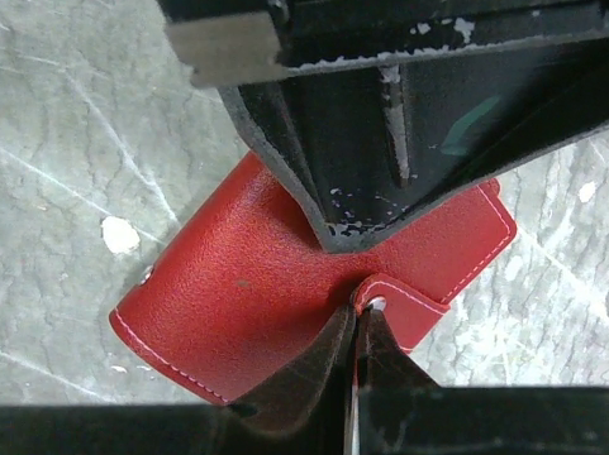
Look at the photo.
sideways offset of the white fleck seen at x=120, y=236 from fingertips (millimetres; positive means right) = -69
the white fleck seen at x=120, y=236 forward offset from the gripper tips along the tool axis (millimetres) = 10
